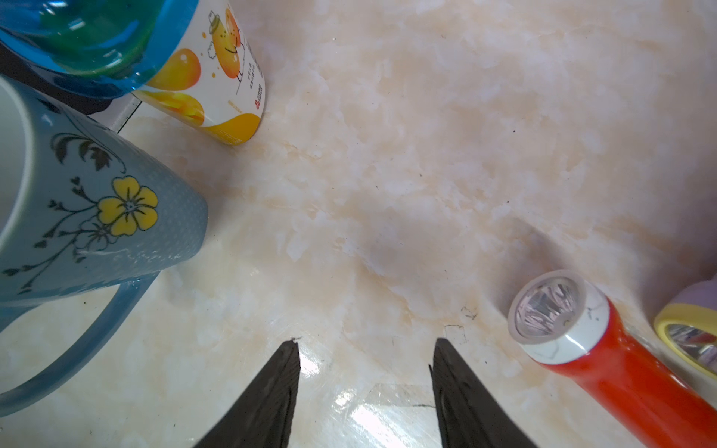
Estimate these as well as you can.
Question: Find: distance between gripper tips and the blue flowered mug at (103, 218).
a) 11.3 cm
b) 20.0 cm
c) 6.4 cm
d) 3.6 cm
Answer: a) 11.3 cm

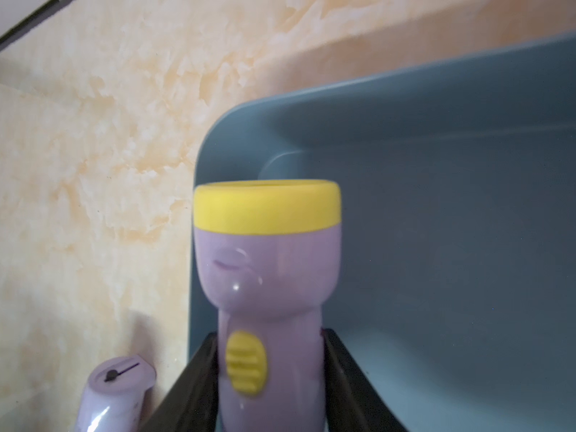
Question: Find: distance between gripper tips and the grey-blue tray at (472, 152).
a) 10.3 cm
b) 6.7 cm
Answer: a) 10.3 cm

